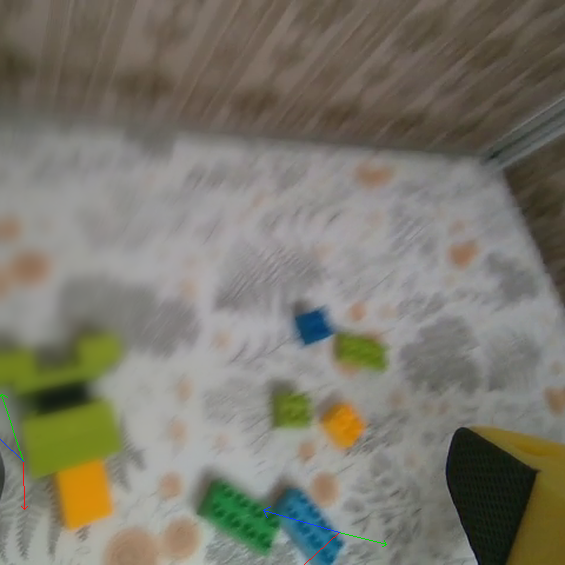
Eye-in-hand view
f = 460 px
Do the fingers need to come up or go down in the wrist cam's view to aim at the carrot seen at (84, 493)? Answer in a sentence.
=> To be aimed dead at the carrot seen at (84, 493), I should move in my camera view down.
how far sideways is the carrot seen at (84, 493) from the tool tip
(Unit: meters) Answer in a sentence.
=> The side-to-side move that centers the gripper on the carrot seen at (84, 493) is 0.092m left.
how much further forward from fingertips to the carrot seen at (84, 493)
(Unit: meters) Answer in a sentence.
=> Projected onto the approach axis, the distance from the fingertips to the carrot seen at (84, 493) comes to 0.147m.
